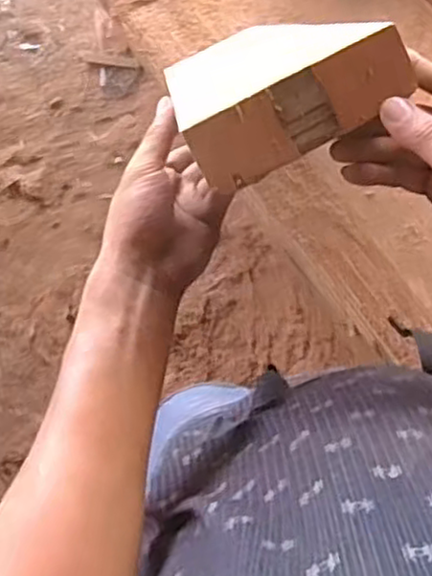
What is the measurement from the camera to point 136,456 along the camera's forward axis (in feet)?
1.465

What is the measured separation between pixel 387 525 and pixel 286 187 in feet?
2.043

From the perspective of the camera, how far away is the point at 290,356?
152.3cm

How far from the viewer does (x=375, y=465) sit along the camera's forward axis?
35.4 centimetres

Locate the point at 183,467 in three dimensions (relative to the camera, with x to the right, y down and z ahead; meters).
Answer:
(-0.020, 0.117, 0.514)

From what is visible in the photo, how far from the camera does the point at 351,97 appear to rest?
14.89 inches

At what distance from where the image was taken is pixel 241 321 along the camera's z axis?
153.4cm

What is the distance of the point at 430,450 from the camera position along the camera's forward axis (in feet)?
1.199

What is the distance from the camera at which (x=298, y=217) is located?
2.880 ft

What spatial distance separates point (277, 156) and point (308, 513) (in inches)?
7.23

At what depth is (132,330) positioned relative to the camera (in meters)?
0.457

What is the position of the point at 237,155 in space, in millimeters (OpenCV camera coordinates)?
(12, -78, 387)

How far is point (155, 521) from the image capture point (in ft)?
1.645

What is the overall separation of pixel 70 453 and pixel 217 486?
8.9 cm

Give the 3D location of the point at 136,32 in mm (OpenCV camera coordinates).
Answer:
(-121, -384, 977)
